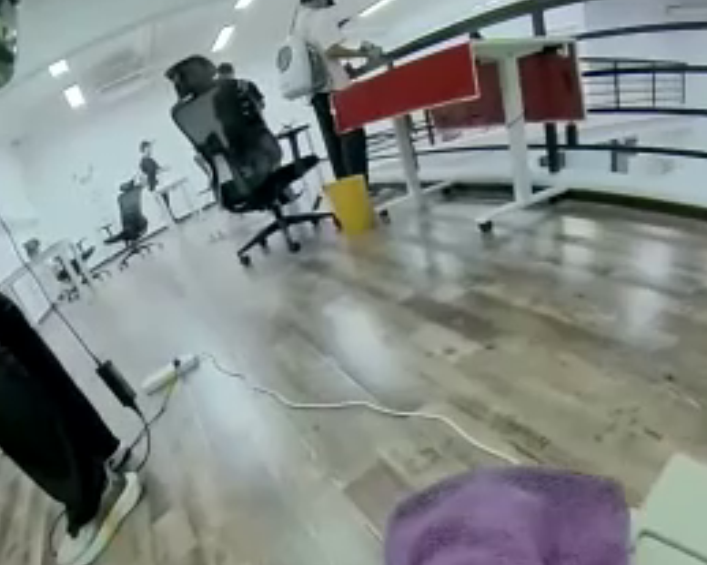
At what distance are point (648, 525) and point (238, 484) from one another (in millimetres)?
917

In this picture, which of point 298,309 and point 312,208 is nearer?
point 298,309

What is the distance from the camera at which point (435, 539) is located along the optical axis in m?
0.106

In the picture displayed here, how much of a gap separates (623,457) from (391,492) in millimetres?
422

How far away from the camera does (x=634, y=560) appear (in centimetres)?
9.7

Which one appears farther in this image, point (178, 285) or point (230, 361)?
point (178, 285)

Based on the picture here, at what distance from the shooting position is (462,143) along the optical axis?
9.540 feet

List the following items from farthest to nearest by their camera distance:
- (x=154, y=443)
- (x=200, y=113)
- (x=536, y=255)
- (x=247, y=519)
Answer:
1. (x=200, y=113)
2. (x=536, y=255)
3. (x=154, y=443)
4. (x=247, y=519)

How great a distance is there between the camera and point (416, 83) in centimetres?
182.2

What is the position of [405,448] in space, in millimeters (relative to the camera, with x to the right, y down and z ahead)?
(90, 320, 768)

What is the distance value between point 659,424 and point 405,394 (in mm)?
561

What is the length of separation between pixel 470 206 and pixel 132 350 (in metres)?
1.915

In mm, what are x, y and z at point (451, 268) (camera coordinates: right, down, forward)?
(356, -60, 1564)

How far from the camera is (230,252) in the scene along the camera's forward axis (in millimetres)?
3380

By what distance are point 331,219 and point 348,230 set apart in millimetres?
499

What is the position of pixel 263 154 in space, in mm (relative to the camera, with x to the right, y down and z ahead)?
(-522, -735, 2587)

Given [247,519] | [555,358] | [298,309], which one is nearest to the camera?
[247,519]

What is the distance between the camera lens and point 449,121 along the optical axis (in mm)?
2425

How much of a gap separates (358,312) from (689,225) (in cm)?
133.5

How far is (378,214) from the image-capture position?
8.701ft

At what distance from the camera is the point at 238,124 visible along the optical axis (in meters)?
2.511

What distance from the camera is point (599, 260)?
4.130ft

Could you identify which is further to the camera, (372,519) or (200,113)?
(200,113)
